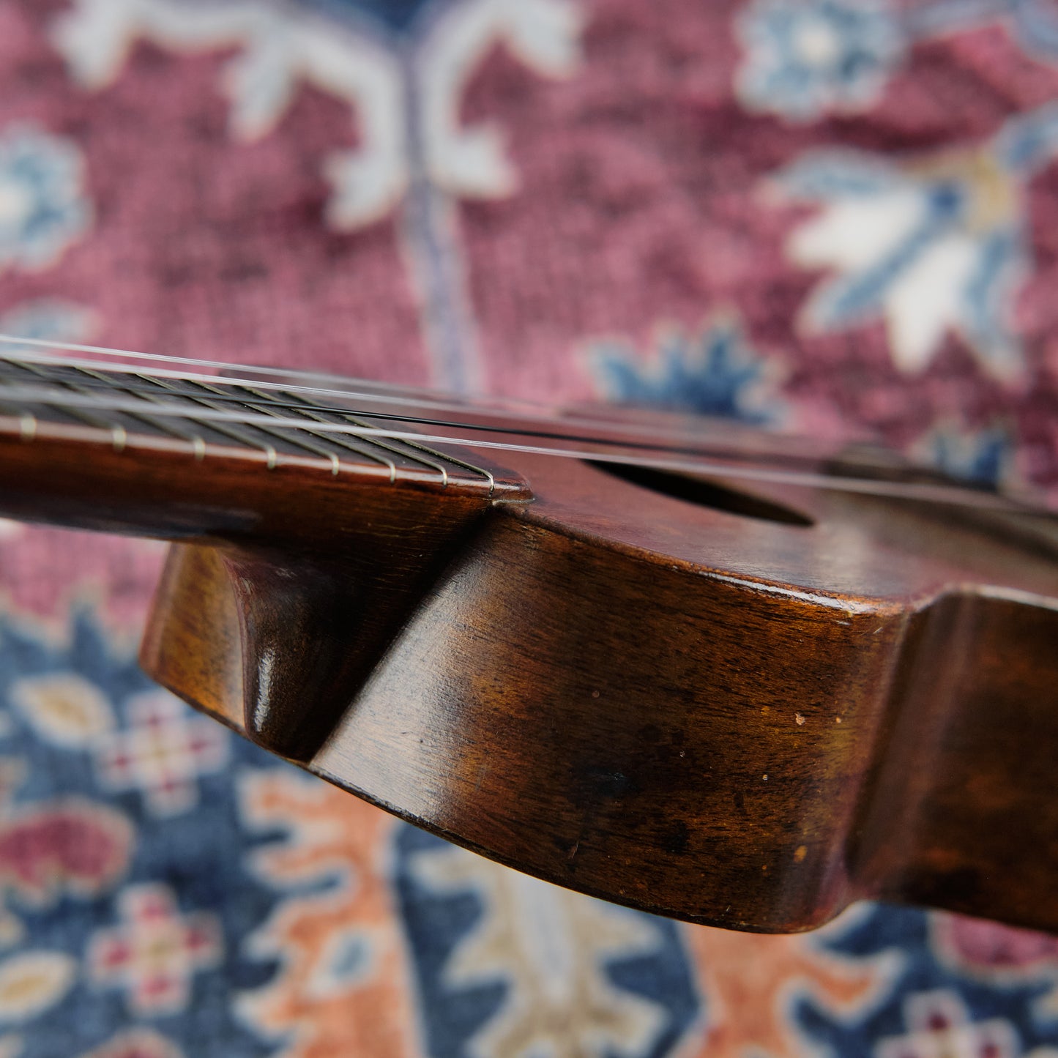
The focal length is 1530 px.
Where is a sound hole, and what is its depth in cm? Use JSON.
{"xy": [703, 494], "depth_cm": 30.1}
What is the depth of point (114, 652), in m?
0.381
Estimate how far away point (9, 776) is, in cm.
36.8
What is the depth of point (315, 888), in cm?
37.1
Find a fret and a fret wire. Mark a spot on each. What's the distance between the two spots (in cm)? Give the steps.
Fret: pixel (329, 436), depth ~ 22.0 cm
Fret wire: pixel (414, 446), depth ~ 23.0 cm
Offset across the image ~ 1.1 cm
Depth offset = 23.0 - 22.0 = 1.0 cm
Distance = sqrt(offset across the image**2 + depth offset**2) = sqrt(1.1**2 + 1.0**2) = 1.5 cm
